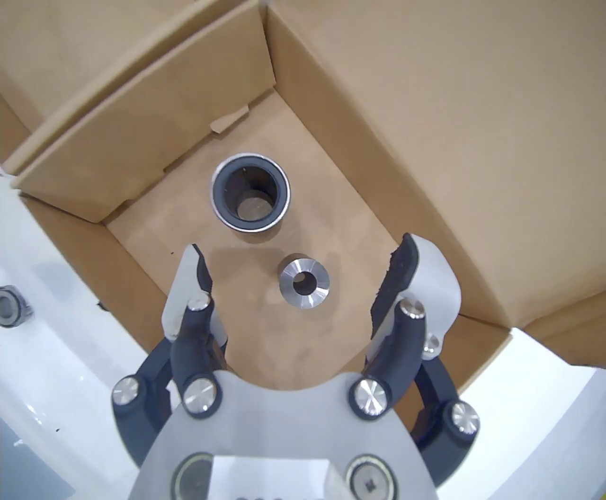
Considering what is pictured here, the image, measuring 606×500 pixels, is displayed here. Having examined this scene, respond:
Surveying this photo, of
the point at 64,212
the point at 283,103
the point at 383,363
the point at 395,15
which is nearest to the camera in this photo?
the point at 383,363

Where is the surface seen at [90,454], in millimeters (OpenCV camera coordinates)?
(-207, 214, 198)

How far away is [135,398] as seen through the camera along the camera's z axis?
0.220 feet

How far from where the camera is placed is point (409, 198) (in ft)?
0.522

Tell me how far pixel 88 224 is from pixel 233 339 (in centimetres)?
15.5

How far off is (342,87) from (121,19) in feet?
0.751

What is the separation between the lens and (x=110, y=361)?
201 millimetres

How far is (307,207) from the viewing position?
211mm

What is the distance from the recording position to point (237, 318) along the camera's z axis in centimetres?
20.8

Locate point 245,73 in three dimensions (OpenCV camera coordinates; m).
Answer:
(-0.040, -0.133, 0.172)

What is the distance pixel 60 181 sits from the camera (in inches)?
5.62

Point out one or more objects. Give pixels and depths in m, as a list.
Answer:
- upright steel bushing (304, 283): 0.170 m

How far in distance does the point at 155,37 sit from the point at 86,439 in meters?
0.354

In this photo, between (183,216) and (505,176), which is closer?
(505,176)

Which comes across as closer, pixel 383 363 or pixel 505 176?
pixel 383 363

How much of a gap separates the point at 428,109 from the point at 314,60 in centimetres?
7.8

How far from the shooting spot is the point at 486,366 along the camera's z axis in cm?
16.6

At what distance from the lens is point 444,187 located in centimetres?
14.2
